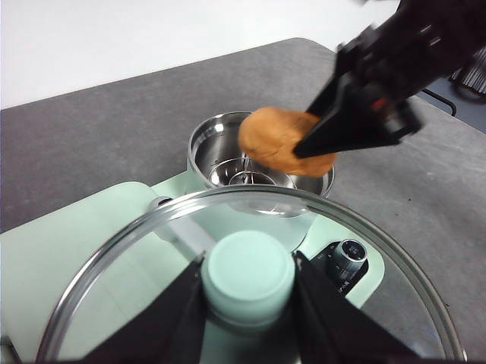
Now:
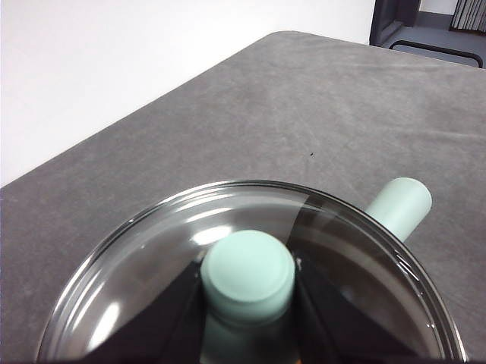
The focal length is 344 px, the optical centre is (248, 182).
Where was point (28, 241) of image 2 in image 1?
[115, 120]
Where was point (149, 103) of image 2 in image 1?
[198, 61]
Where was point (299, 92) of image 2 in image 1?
[303, 84]
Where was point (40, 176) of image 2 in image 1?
[121, 86]
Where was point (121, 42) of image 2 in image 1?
[195, 13]
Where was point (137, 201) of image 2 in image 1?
[184, 118]
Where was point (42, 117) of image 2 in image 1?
[133, 47]
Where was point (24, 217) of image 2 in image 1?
[112, 107]
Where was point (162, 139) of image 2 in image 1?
[204, 87]
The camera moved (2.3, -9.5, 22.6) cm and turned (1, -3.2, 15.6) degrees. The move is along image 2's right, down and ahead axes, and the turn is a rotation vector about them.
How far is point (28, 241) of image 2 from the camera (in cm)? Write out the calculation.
In image 1: (115, 120)
Lens distortion: small
Without the rotation = (115, 120) rotated by (-1, 3.2, -15.6) degrees = (126, 162)
Parallax in x = 126 - 28 = 98 px
Pixels from centre = 126 - 248 = -122 px
Depth = (focal length × move right - pixels from centre × move ahead) / parallax = (344 × 2.3 - (-122) × 22.6) / 98 = (791.2 - (-2757.2)) / 98 = 3548.4 / 98 = 36.2 cm
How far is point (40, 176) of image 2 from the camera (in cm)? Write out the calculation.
In image 1: (121, 86)
Lens distortion: small
Without the rotation = (121, 86) rotated by (-1, 3.2, -15.6) degrees = (123, 128)
Parallax in x = 123 - 40 = 83 px
Pixels from centre = 123 - 248 = -125 px
Depth = (focal length × move right - pixels from centre × move ahead) / parallax = (344 × 2.3 - (-125) × 22.6) / 83 = (791.2 - (-2825)) / 83 = 3616.2 / 83 = 43.6 cm
